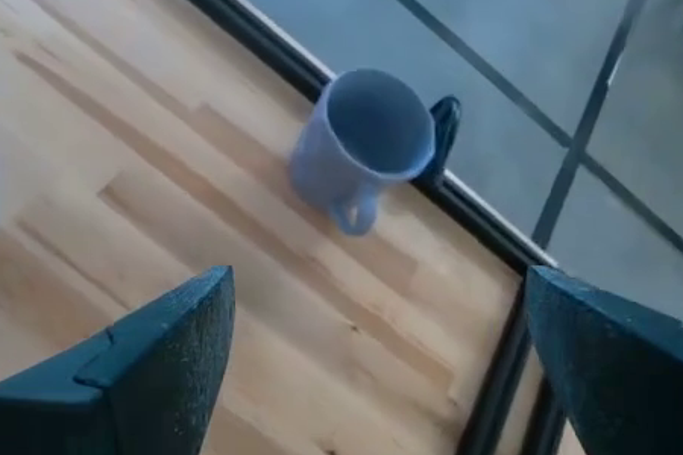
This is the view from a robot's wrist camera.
> how long is the thing, the cup near (x=365, y=147)
Give it in centimeters. Digits only.
11.8
> For a two-finger grasp, how wide is the cup near (x=365, y=147)? Give it in centimeters. Digits only.
7.6
